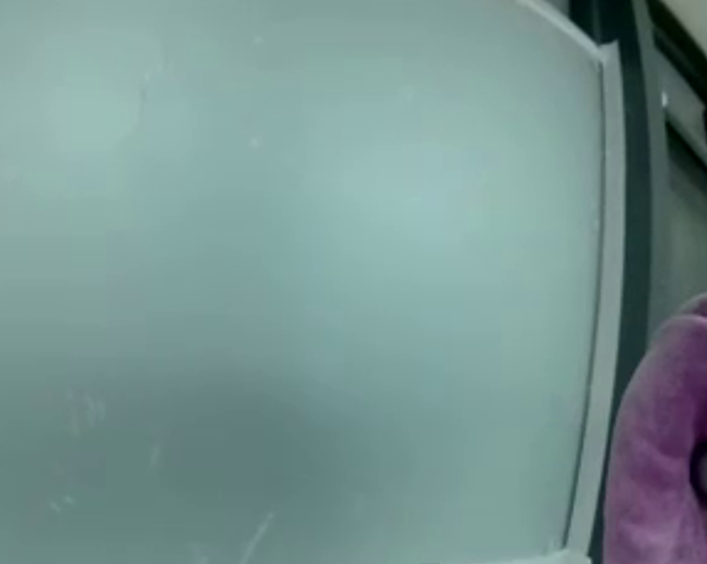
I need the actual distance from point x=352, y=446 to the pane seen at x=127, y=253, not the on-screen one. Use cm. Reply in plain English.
Between point x=352, y=446 and the pane seen at x=127, y=253, the distance is 35.6 centimetres.
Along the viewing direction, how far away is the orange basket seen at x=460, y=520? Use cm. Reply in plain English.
There isn't an orange basket in this view.
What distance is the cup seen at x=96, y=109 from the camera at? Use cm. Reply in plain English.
I can't spot any cup.
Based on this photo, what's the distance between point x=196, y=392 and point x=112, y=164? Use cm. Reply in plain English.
Point x=112, y=164 lies at a distance from point x=196, y=392 of about 29.0 centimetres.
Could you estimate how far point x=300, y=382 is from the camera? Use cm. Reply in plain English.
Point x=300, y=382 is at a depth of 44.8 centimetres.
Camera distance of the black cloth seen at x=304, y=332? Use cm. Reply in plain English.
The camera can't see the black cloth from here.
